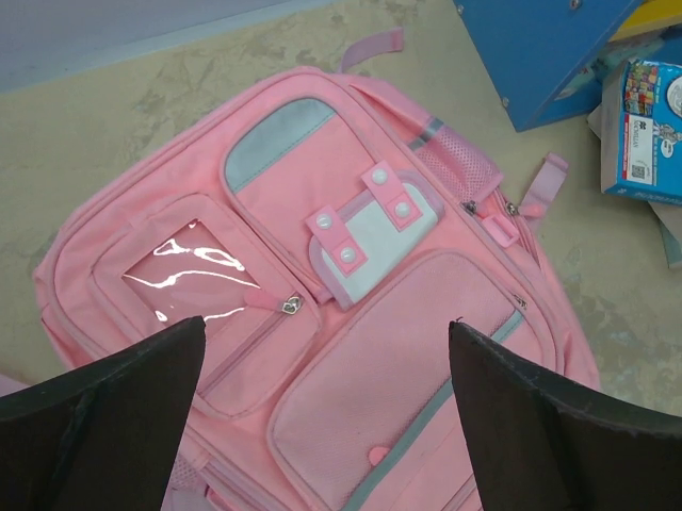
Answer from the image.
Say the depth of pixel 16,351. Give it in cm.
The camera is 36.3 centimetres from pixel 16,351.
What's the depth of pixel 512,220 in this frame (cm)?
That's 40.2 centimetres.
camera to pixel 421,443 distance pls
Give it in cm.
31.7 centimetres, roughly.
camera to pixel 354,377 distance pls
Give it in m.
Maybe 0.319 metres.
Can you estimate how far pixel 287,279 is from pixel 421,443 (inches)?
It's about 6.4 inches.
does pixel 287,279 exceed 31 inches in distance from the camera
no
